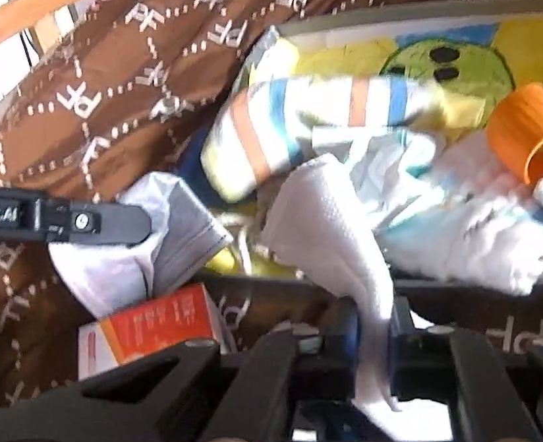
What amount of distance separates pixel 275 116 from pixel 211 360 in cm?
22.4

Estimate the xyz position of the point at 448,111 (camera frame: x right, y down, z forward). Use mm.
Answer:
(112, -70, 292)

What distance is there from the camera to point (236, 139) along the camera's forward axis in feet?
0.958

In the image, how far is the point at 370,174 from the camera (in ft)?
0.760

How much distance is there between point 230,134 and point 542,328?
206 millimetres

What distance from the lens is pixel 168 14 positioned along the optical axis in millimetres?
461

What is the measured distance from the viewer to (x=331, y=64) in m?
0.413

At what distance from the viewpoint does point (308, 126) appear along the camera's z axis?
29.4 centimetres

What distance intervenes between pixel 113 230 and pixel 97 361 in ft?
0.285

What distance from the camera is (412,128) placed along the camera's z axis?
0.943ft

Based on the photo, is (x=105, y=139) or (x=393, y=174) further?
(x=105, y=139)

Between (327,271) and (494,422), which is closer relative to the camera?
(494,422)

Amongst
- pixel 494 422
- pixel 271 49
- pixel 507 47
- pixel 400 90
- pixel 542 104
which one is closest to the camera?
pixel 494 422

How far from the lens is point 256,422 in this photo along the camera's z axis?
66mm

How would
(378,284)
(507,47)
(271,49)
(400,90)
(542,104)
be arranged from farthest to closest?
(271,49), (507,47), (400,90), (542,104), (378,284)

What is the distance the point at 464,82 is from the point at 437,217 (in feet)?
0.593

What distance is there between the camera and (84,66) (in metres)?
0.407

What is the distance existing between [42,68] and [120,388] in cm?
60.6

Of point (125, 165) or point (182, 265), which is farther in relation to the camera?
point (125, 165)

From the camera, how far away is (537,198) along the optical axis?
8.47 inches

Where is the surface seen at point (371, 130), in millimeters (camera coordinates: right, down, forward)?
(58, -53, 280)

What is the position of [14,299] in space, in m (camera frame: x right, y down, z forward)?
(-0.179, 0.054, 0.300)

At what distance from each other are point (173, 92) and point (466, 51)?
0.247 metres
